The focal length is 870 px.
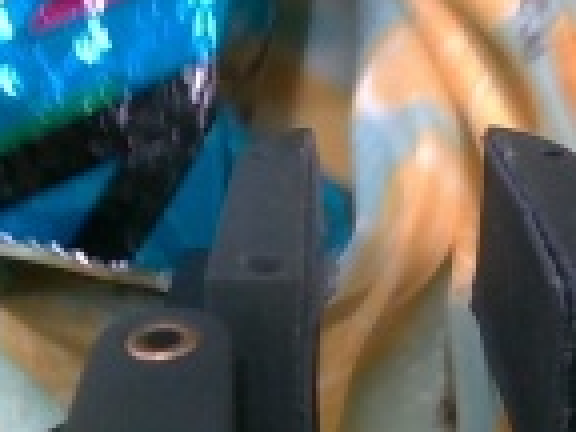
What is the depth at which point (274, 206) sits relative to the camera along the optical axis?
0.294 ft

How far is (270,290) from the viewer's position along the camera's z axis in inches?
3.03

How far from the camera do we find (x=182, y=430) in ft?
0.21

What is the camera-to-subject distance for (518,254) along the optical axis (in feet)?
0.28

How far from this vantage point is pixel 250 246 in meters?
0.08

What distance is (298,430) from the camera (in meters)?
0.08
